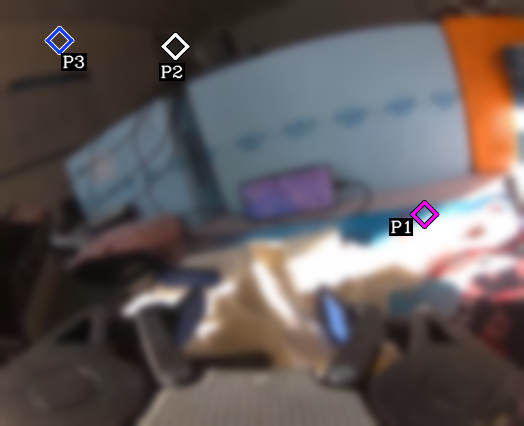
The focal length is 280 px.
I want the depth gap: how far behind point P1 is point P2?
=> 2.884 m
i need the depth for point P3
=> 1.688 m
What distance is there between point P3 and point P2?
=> 1.776 m
